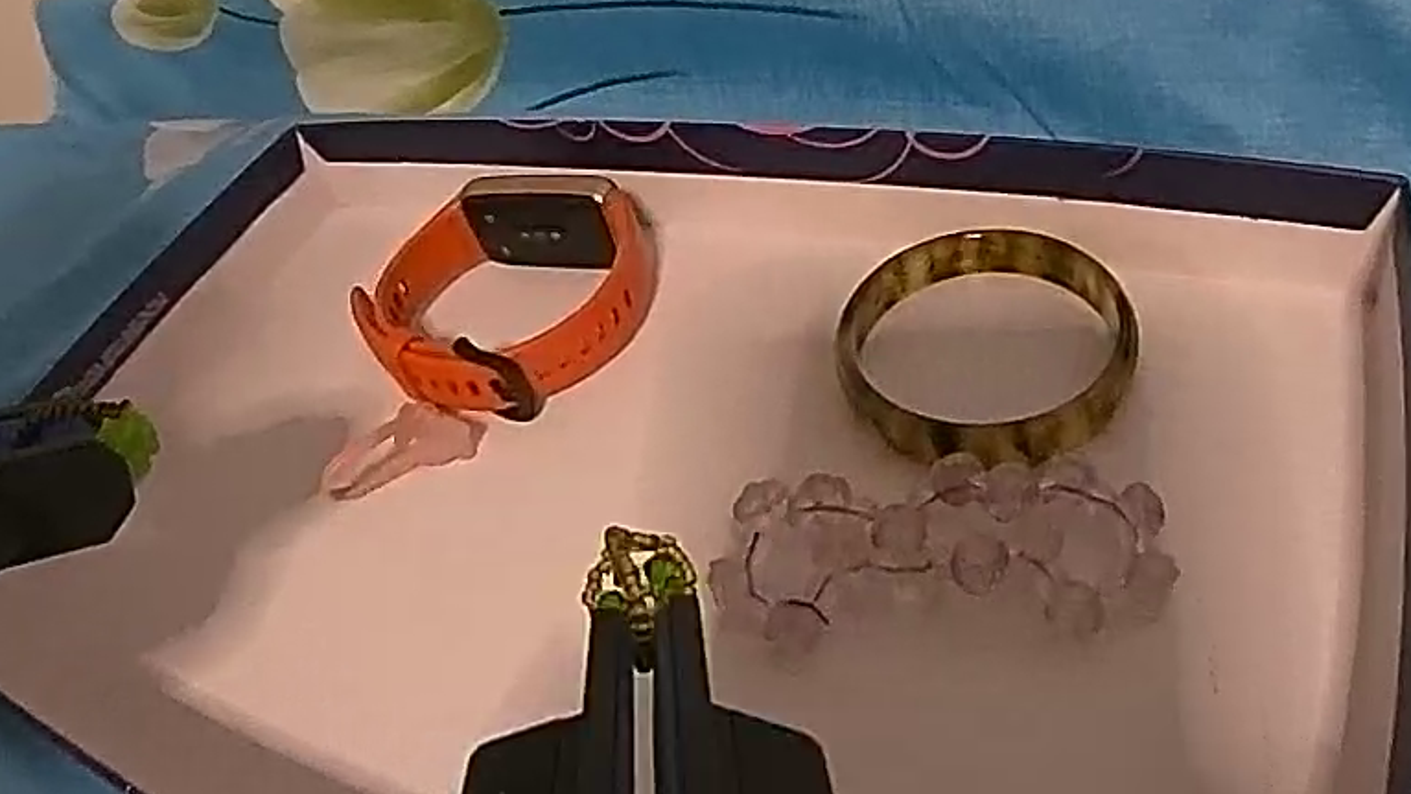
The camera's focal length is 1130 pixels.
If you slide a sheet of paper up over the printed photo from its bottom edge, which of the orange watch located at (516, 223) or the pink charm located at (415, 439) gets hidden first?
the pink charm
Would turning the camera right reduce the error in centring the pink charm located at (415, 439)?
no
